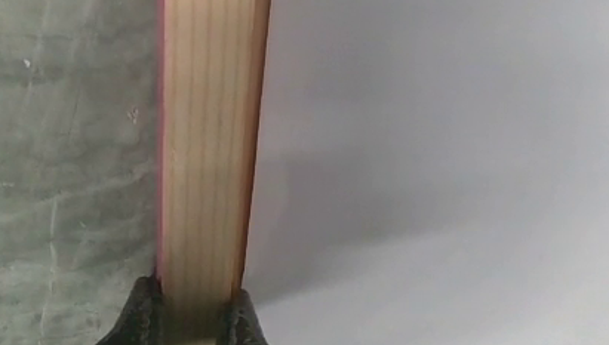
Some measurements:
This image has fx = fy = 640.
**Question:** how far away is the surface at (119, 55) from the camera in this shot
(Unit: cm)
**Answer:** About 12.2 cm.

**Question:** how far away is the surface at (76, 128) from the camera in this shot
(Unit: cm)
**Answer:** About 12.7 cm.

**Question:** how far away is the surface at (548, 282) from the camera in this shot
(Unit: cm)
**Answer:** About 17.6 cm.

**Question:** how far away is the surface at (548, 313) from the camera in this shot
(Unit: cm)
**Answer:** About 18.2 cm.

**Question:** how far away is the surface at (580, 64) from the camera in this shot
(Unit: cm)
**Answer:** About 14.3 cm.

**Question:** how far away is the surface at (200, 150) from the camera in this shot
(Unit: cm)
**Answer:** About 12.0 cm.

